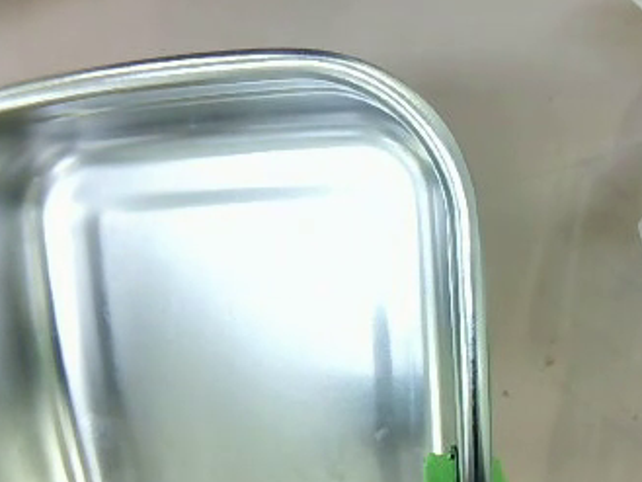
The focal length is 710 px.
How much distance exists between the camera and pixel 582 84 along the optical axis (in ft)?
0.979

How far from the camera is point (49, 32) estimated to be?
339mm

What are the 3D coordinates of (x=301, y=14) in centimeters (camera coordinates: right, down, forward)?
(-1.1, -10.4, 31.6)

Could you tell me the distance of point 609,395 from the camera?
31.4 cm

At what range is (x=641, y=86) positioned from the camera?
29.3cm

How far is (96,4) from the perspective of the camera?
0.333 m

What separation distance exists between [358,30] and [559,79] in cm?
9.3

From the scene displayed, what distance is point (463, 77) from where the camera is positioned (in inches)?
12.11

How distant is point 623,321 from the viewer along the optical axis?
0.308 m

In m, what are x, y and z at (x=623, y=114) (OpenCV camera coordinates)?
(0.135, -0.059, 0.297)

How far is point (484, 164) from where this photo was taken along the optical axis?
310 mm

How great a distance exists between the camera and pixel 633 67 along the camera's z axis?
0.961ft

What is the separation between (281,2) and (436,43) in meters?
0.074

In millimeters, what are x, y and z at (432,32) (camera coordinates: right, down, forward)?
(48, -94, 307)
